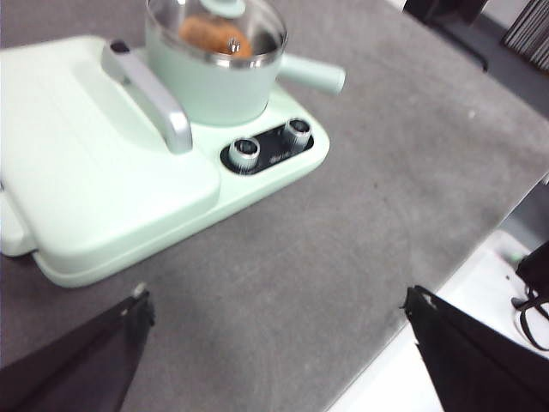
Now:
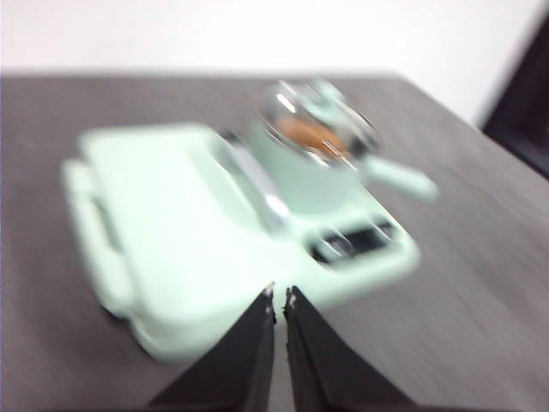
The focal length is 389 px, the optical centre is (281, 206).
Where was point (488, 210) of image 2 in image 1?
[405, 96]
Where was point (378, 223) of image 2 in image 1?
[291, 120]
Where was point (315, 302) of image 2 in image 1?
[234, 212]
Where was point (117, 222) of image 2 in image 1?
out of view
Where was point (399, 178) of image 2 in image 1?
[309, 74]
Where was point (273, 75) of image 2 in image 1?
out of view
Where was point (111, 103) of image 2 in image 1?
out of view
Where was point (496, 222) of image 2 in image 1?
[412, 107]
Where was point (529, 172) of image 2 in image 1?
[446, 51]
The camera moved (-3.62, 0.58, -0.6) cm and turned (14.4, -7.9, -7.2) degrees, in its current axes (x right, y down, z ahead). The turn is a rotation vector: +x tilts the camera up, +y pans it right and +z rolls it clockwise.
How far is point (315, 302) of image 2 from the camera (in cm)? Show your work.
Same point in image 1: (234, 212)
Lens distortion: small
With the camera's turn undone = (234, 212) rotated by (-14.4, 7.9, 7.2) degrees = (281, 309)
Disparity in x = 281 − 315 = -34 px
Pixels from centre = 281 − 281 = 0 px
Depth = (focal length × move right − pixels from centre × move ahead) / disparity = (389 × (-3.62) − 0 × (-0.6)) / (-34) = (-1408.18 − 0) / (-34) = -1408.18 / (-34) = 41.4 cm
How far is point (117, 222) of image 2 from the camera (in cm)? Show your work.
Same point in image 1: out of view, so can't triangulate
Depth ≈ 36.1 cm
